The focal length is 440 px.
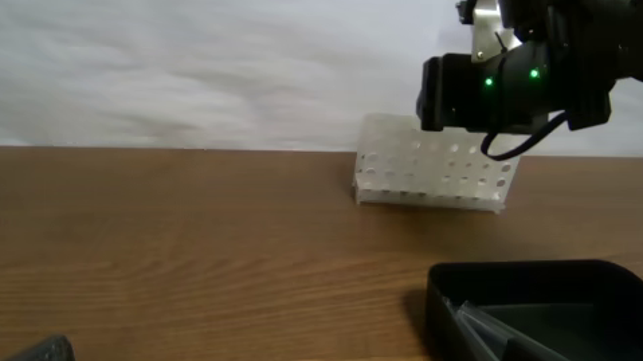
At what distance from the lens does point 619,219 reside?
0.573 m

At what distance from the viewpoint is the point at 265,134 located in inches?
24.88

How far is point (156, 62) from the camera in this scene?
56.1 cm

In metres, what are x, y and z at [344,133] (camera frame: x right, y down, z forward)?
(0.032, -0.069, 0.654)

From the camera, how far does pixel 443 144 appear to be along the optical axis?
50.5 centimetres

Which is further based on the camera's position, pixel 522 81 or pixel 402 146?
pixel 402 146

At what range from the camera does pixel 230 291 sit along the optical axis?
0.369m

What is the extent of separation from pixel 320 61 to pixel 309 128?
0.096 m

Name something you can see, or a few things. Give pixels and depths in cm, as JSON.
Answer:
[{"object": "tray", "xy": [469, 290], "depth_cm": 37.9}, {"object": "rack", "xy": [427, 175], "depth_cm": 52.2}]

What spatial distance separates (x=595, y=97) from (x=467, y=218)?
25.0 centimetres

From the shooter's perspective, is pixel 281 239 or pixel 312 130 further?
pixel 312 130

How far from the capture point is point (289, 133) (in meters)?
0.639

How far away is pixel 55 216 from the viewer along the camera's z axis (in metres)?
0.434

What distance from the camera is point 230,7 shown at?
21.60 inches

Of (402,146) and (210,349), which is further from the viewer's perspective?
(402,146)

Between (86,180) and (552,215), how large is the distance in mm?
577

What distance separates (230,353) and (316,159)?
365mm

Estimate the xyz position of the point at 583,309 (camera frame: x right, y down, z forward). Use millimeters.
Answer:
(231, 115, 398)
